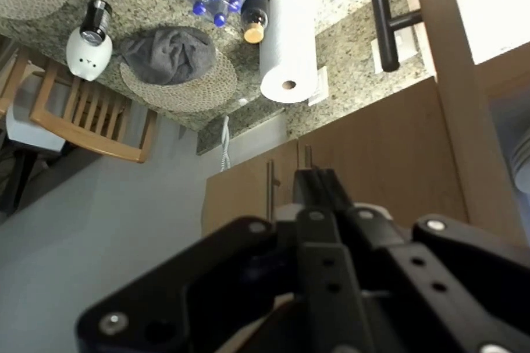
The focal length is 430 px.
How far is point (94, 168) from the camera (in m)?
2.30
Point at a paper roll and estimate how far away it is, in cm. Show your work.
Pixel: (288, 43)
Opposite edges: (260, 49), (314, 47)
Span in the image = sqrt((314 - 260)**2 + (49 - 47)**2) = 54 px
Physical span ~ 14.9 cm
Distance = focal length * physical span / span in the image = 430 * 14.9 / 54 = 118.6 cm
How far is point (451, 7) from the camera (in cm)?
22.1
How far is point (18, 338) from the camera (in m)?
2.19
